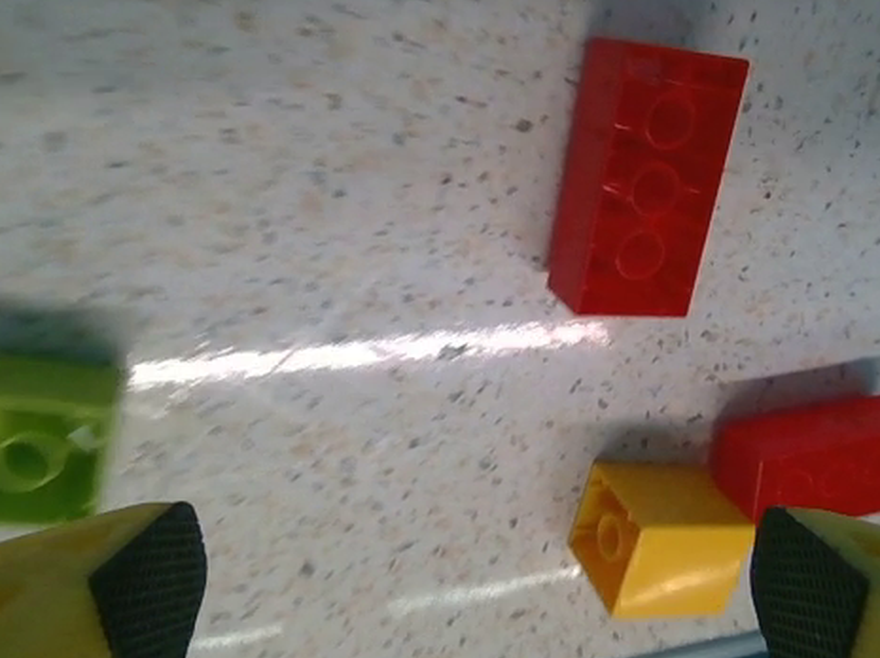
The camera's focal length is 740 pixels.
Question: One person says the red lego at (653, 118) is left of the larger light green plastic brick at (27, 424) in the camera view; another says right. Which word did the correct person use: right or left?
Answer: Right.

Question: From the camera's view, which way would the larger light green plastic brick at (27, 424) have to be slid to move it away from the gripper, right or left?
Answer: Left.

